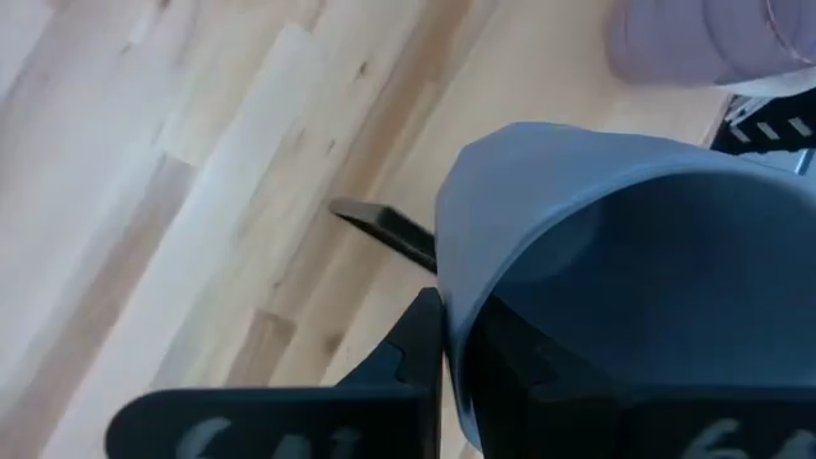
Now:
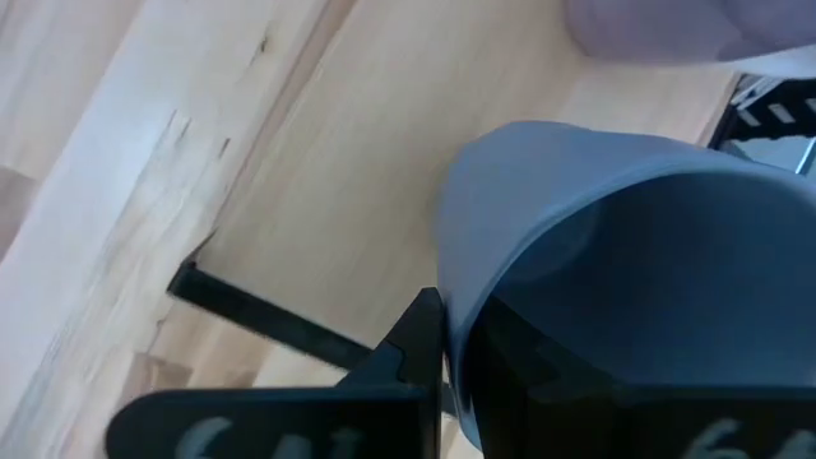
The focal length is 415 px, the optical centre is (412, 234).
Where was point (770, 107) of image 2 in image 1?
[758, 125]
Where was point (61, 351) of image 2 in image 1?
[202, 305]
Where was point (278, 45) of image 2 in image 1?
[375, 68]
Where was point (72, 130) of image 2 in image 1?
[222, 131]
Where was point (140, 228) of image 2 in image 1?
[265, 209]
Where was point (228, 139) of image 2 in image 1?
[333, 142]
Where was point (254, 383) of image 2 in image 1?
[343, 341]
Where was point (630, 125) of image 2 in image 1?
[653, 133]
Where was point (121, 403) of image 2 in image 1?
[243, 351]
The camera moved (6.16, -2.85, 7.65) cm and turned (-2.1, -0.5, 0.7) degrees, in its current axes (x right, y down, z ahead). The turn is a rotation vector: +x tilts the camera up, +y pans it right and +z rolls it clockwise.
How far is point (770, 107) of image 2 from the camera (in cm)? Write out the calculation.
Same point in image 1: (758, 125)
Lens distortion: small
With the camera's turn undone = (758, 125) rotated by (2.1, 0.5, -0.7) degrees = (766, 103)
Parallax in x = 766 - 770 = -4 px, too small to triangulate
Estimated depth ≈ 55.2 cm
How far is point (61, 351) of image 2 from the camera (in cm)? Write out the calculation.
Same point in image 1: (202, 305)
Lens distortion: small
With the camera's turn undone = (202, 305) rotated by (2.1, 0.5, -0.7) degrees = (208, 292)
Parallax in x = 208 - 61 = 147 px
Pixels from centre = 208 - 412 = -204 px
Depth = (focal length · move right - pixels from centre · move ahead) / parallax = (415 · 6.16 - (-204) · 7.65) / 147 = (2556.4 - (-1560.6)) / 147 = 4117 / 147 = 28.0 cm
